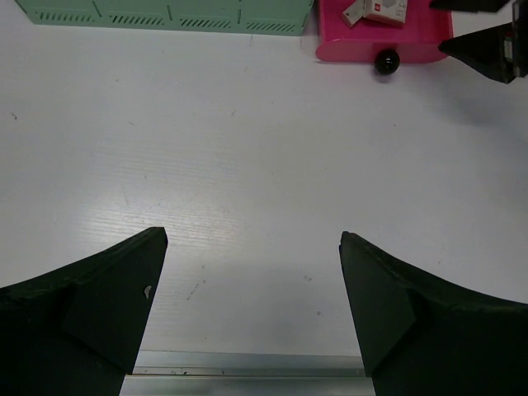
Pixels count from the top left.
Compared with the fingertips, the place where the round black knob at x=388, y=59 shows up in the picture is higher.
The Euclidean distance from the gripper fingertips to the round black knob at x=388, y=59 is 34.6 cm.
